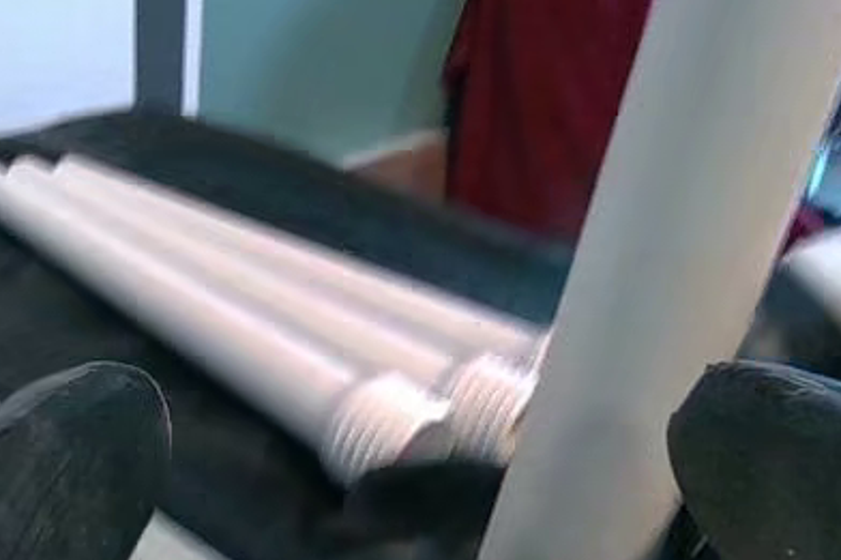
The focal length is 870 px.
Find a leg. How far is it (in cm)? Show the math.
Position in the image: (706, 207)
Edge pixels: (601, 172), (780, 237)
Size in the image = √((780 - 601)² + (237 - 172)²) = 190 px
Actual size ≈ 3.3 cm
Depth = focal length × actual size / size in the image = 870 × 3.3 / 190 = 15.1 cm
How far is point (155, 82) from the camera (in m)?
0.90
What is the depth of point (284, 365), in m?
0.37
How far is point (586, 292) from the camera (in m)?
0.16
